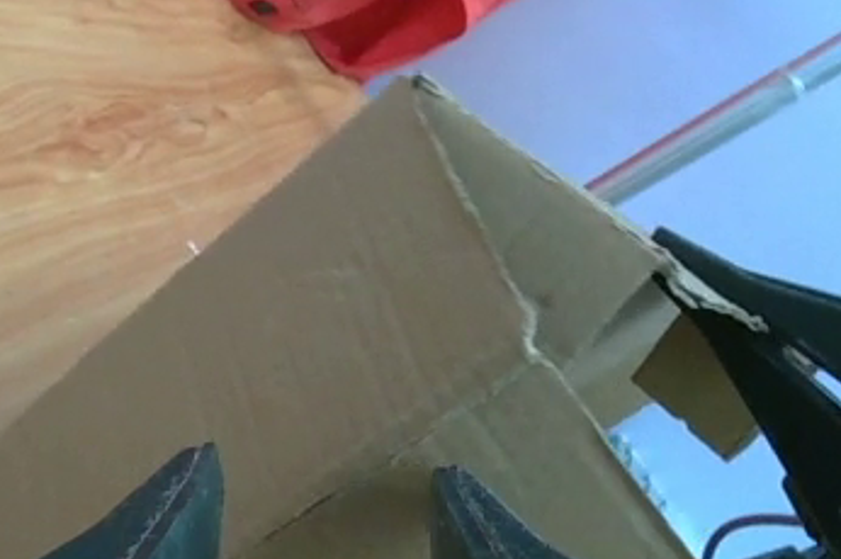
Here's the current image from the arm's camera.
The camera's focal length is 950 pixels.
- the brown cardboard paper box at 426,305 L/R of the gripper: right
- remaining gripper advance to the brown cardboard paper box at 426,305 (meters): 0.027
